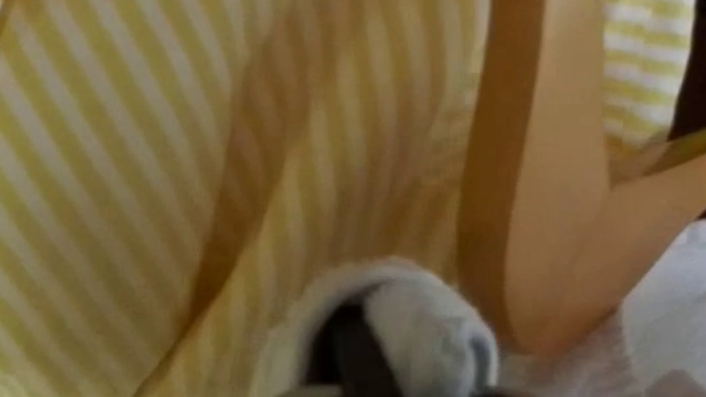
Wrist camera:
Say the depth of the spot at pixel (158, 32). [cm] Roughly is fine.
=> around 18 centimeters
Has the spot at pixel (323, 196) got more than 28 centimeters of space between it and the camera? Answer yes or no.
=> no
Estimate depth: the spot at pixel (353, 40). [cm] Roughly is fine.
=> around 20 centimeters
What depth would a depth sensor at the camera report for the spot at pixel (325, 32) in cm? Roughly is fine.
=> around 20 centimeters
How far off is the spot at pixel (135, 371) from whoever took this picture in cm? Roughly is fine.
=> around 21 centimeters
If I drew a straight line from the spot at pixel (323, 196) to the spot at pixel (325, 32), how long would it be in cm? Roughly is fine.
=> around 3 centimeters
